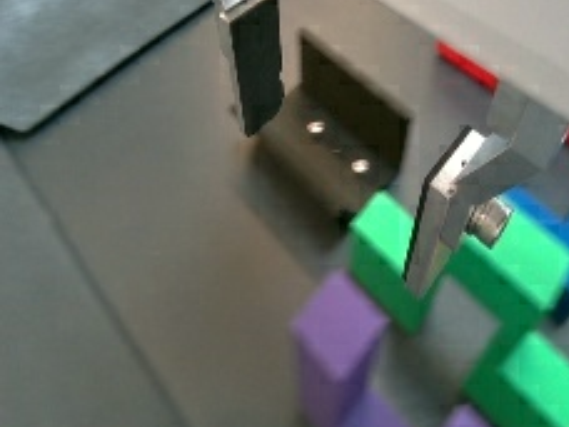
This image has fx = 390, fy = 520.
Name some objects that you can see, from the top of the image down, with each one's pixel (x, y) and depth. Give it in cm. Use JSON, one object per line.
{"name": "black metal bracket", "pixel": [338, 133], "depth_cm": 34.6}
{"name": "green block", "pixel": [383, 230], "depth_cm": 25.8}

